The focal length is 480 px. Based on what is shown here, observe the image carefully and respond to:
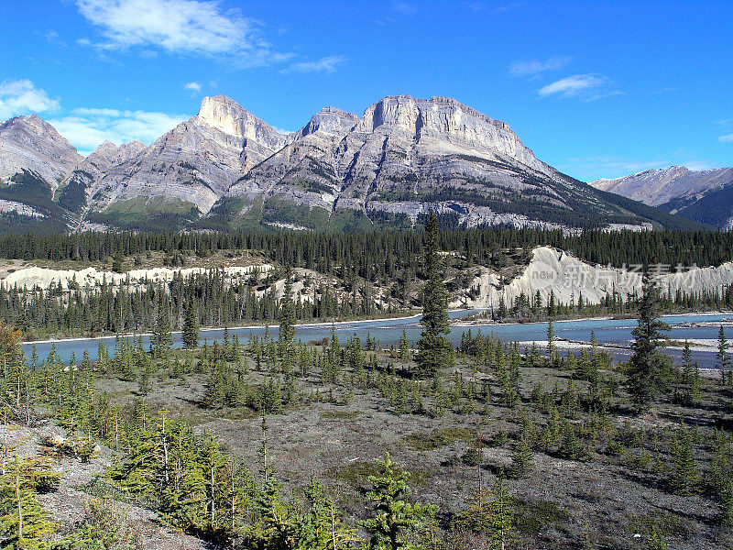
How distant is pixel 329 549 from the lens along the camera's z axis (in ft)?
41.0

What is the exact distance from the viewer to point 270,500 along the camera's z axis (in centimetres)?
1397

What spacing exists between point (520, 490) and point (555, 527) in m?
3.82

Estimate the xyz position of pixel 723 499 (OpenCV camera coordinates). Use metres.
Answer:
(15.48, 9.72, 20.84)

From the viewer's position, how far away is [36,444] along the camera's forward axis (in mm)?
23812

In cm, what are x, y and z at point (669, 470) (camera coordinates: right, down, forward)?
(1563, 1010, 2480)

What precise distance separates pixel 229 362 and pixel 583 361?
43.7m

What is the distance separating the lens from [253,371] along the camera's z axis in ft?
194

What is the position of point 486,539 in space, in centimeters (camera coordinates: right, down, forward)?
(464, 1019, 1852)

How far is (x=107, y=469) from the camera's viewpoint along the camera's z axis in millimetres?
20594

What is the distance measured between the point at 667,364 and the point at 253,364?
49.1 meters

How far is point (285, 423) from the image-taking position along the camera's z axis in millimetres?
36406

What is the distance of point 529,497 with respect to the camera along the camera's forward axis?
73.0ft

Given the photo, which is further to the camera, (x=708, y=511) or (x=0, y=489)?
(x=708, y=511)

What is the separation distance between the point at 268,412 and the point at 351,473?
1633cm

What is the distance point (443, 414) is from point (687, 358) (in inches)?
1084

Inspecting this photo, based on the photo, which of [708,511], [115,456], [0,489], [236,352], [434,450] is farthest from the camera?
[236,352]

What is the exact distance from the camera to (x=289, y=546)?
44.0 ft

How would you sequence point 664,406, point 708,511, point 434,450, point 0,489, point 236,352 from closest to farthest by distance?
point 0,489 < point 708,511 < point 434,450 < point 664,406 < point 236,352

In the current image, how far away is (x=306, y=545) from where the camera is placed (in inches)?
491

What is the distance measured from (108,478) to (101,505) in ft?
13.4

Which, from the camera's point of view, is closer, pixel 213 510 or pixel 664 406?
pixel 213 510

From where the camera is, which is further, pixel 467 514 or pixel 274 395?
pixel 274 395
